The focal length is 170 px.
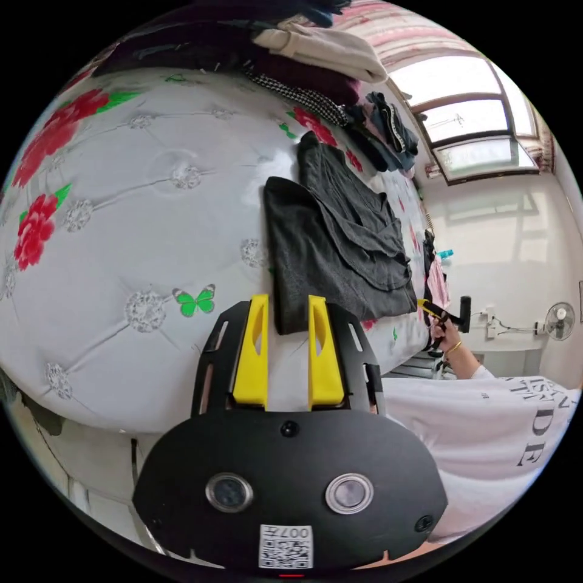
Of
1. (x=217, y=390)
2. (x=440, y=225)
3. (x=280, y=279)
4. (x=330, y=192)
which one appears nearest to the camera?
(x=217, y=390)

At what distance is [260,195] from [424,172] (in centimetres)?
296.6

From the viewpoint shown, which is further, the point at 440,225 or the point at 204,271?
the point at 440,225

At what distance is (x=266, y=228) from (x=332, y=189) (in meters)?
0.208

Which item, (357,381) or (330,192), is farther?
(330,192)

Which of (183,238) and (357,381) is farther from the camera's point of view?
(183,238)

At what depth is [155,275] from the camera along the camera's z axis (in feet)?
0.448

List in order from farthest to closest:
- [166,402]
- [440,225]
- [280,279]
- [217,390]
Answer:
[440,225] → [280,279] → [166,402] → [217,390]

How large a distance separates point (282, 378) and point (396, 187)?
1226mm

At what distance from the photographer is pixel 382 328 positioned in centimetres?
43.1

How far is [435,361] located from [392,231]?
2.069m

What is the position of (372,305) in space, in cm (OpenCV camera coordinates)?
(17.7, 2.1, 36.2)

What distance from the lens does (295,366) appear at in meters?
0.231

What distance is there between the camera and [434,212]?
6.180 feet

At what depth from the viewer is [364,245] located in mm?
360

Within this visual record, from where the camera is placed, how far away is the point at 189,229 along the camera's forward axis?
0.531ft

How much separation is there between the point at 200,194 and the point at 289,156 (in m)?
0.210

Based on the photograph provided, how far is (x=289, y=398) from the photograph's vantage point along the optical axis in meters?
0.221

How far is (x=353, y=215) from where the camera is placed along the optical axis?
0.373 m

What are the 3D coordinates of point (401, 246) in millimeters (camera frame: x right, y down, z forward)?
(413, -193, 568)

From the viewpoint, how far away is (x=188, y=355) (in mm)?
148

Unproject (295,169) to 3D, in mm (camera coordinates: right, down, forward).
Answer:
(3, -242, 276)

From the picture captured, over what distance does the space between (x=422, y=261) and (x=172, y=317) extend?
1432 millimetres
